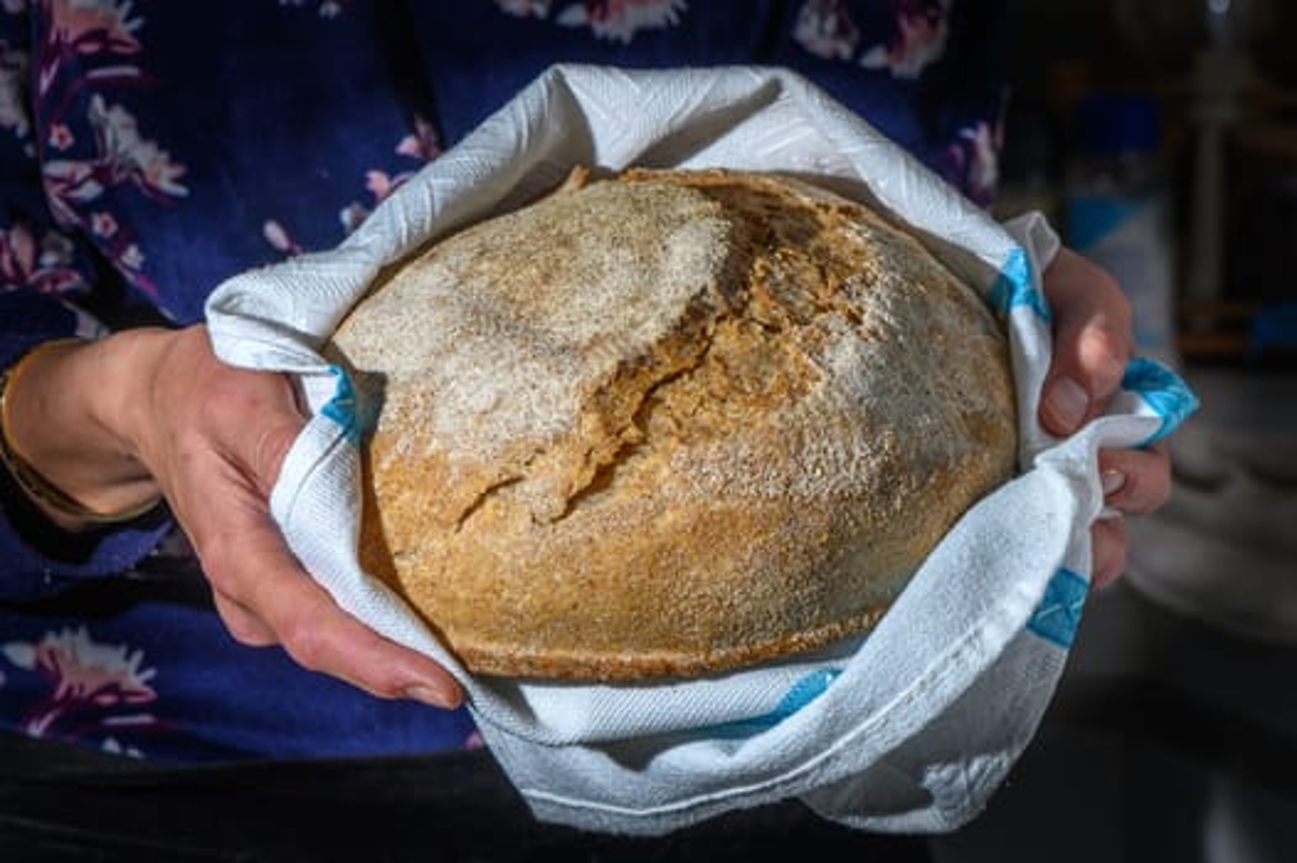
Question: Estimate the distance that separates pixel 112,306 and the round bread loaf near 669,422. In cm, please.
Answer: 35.1 cm

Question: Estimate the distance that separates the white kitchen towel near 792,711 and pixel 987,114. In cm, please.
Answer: 45.5 cm

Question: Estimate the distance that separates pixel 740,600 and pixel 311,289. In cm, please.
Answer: 20.0 cm

